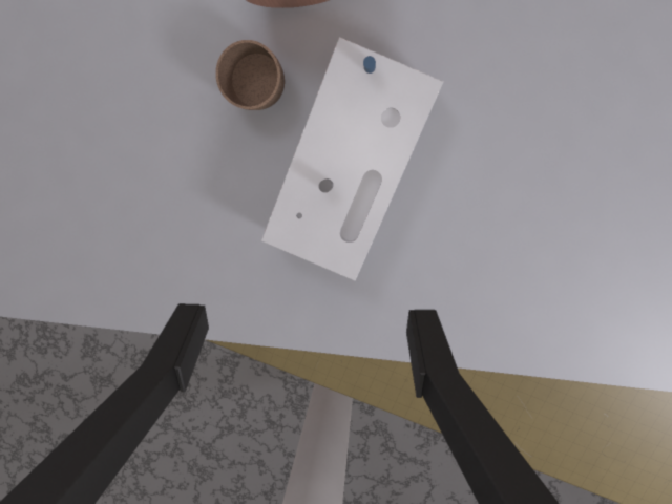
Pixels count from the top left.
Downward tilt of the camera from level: 77 deg
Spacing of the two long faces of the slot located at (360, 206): 14 millimetres
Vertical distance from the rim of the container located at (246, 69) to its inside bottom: 26 millimetres
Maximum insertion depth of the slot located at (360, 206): 9 millimetres
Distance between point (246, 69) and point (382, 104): 111 millimetres
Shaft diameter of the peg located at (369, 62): 8 millimetres
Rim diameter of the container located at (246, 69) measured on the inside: 42 millimetres
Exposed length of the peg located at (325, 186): 14 millimetres
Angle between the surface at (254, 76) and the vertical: 90 deg
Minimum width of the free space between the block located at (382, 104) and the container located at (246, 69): 28 millimetres
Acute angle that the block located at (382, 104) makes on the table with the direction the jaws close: 69 deg
